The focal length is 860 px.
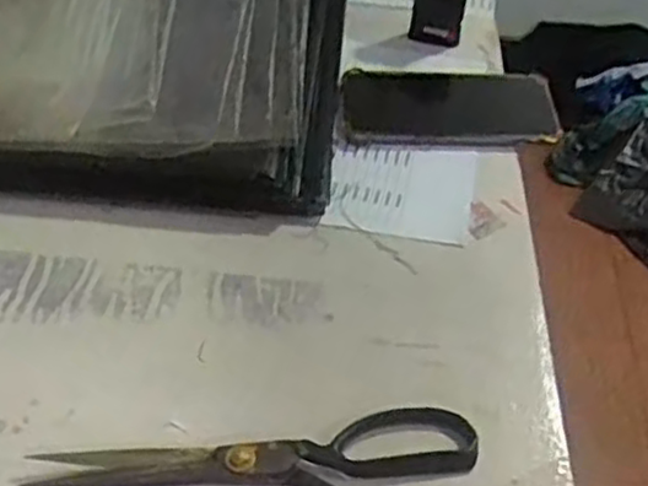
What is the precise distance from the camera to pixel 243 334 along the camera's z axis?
542 millimetres

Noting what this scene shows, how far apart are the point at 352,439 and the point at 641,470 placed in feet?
3.58

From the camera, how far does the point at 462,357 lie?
0.53 metres

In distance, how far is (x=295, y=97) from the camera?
0.62 meters

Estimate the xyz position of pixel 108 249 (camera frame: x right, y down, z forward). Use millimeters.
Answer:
(-146, 5, 582)

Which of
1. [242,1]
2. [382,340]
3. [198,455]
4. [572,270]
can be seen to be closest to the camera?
[198,455]

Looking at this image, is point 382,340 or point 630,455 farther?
point 630,455

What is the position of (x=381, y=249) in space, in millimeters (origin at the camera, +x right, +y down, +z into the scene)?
(39, 5, 586)

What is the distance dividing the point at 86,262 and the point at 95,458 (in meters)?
0.15

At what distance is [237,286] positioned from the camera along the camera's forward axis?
0.57 metres

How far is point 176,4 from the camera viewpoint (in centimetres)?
68.8

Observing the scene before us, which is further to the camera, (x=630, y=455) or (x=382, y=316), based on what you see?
(x=630, y=455)

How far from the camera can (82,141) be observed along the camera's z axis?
1.937ft

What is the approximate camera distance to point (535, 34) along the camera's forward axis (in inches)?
77.66

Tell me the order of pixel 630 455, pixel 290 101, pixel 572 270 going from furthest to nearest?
pixel 572 270
pixel 630 455
pixel 290 101

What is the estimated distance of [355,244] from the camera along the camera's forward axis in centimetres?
59.0

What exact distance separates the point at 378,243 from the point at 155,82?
204 millimetres

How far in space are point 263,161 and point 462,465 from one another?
242 millimetres

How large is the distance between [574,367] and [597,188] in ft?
1.22

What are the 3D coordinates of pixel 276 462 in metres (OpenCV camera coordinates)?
(-0.026, 0.120, 0.468)

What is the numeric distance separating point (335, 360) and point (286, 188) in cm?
13.0

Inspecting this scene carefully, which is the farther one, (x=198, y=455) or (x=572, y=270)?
(x=572, y=270)

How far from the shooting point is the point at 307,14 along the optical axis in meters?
0.69
